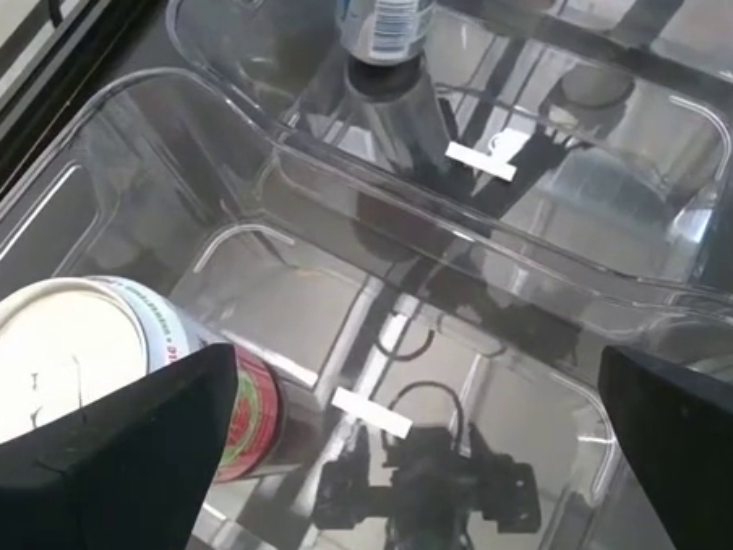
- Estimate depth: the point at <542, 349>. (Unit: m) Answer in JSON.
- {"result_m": 0.250}
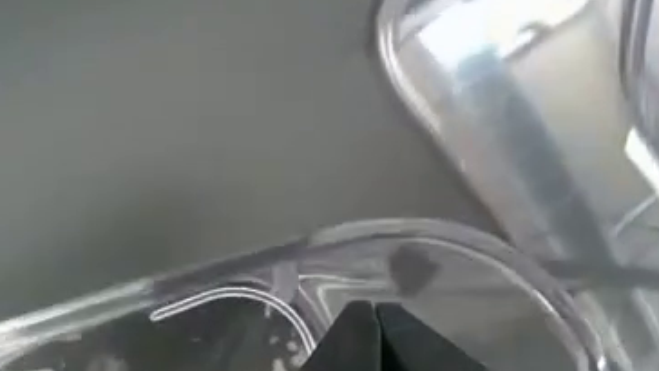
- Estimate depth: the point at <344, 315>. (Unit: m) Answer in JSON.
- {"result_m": 0.098}
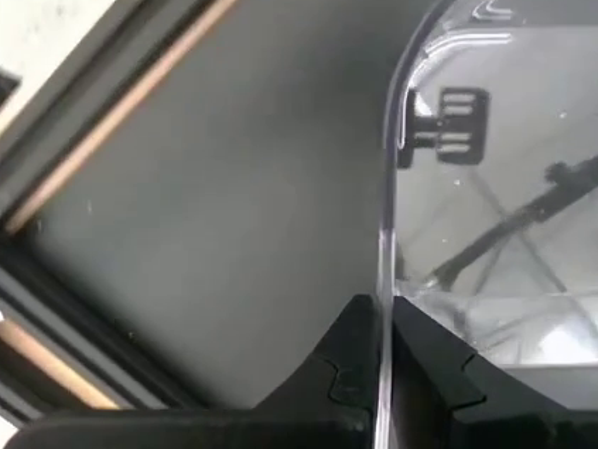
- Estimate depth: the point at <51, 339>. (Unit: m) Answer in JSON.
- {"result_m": 0.214}
